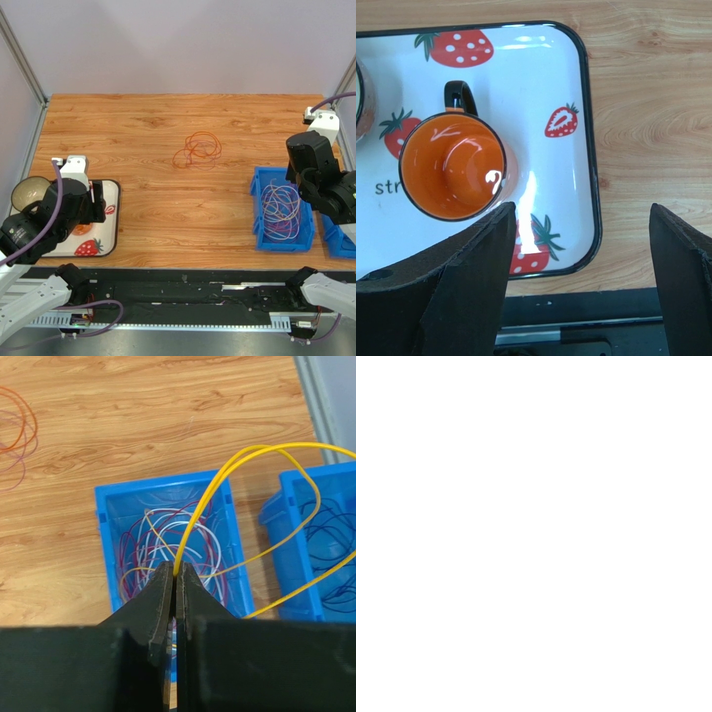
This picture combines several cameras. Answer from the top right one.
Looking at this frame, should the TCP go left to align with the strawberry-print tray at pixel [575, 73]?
Yes.
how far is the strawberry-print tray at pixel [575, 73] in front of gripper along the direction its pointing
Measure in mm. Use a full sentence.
To be level with the strawberry-print tray at pixel [575, 73], the gripper must still advance 235 millimeters.
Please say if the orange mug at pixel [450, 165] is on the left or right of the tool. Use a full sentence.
For alignment with the orange mug at pixel [450, 165], the direction of travel is left.
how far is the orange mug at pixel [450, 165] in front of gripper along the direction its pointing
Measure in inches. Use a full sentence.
The gripper's remaining advance to be level with the orange mug at pixel [450, 165] is 5.8 inches.
